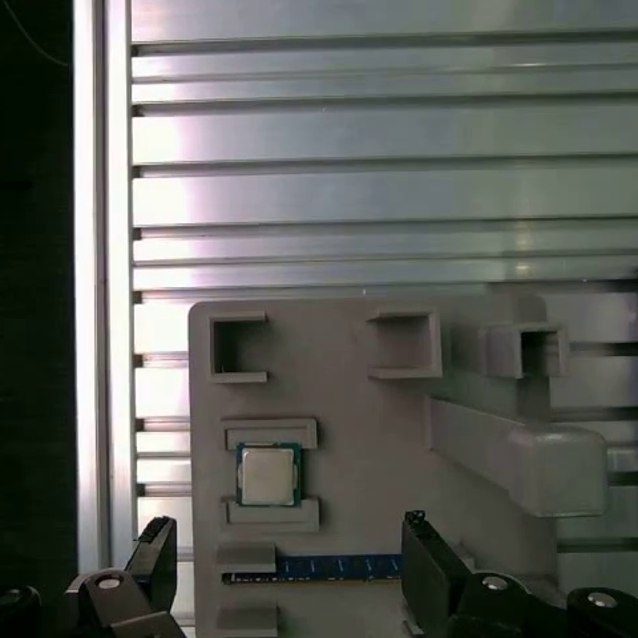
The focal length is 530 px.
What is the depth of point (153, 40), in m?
0.337
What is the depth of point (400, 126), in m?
0.331
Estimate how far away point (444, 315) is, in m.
0.320
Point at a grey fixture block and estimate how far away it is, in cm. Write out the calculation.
Location: (254, 519)
Endpoints: (222, 516), (318, 516)
Apparent size = 318 - 222 = 96 px
True size ≈ 5.6 cm
Distance from the camera = focal length × true size / apparent size = 530 × 5.6 / 96 = 30.9 cm
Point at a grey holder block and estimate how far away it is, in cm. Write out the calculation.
Location: (549, 468)
Endpoints: (509, 495), (524, 421)
Apparent size = √((524 - 509)² + (495 - 421)²) = 76 px
True size ≈ 2.7 cm
Distance from the camera = focal length × true size / apparent size = 530 × 2.7 / 76 = 18.8 cm
